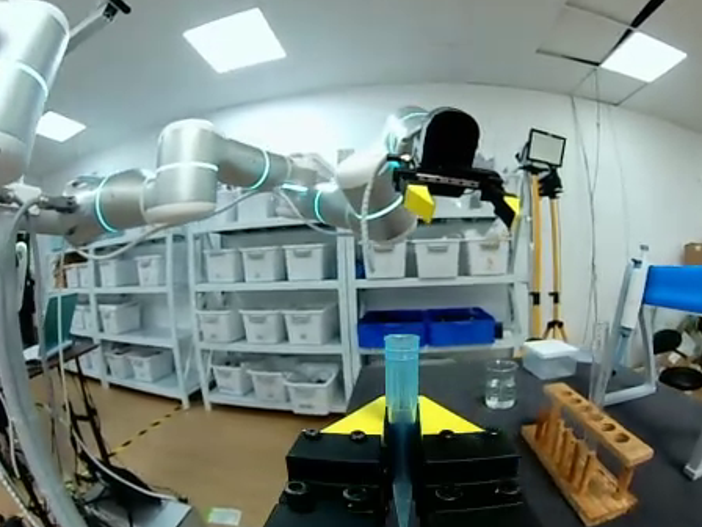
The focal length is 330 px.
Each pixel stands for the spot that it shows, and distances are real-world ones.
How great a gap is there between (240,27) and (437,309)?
251.2cm

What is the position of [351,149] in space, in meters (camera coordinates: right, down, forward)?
(-0.011, -0.754, 2.117)

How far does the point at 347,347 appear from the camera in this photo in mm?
2059

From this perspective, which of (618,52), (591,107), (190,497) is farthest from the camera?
(591,107)

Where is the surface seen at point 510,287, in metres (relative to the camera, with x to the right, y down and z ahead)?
(1.225, 0.182, 2.348)

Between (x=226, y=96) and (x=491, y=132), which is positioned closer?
(x=491, y=132)

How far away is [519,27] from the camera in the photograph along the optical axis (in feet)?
5.28

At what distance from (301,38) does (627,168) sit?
304.2 cm

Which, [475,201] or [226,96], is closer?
[475,201]

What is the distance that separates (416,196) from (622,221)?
3.05 meters

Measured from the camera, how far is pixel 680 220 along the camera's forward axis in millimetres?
2068

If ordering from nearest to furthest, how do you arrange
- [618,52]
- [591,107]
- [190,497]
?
1. [190,497]
2. [618,52]
3. [591,107]

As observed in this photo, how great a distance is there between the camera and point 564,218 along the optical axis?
2321 millimetres

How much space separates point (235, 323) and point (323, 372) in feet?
2.37

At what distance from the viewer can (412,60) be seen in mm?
2229

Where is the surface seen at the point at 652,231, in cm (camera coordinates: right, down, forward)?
(281.1, -35.8, 214.7)

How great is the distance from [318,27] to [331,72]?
61.1 cm

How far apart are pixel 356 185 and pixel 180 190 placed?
306mm

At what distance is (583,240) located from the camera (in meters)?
2.29

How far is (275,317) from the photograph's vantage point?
214.8 centimetres

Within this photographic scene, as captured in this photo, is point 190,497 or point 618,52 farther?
point 618,52

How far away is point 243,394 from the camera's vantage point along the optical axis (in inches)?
88.75

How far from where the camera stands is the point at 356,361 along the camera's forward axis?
2051mm
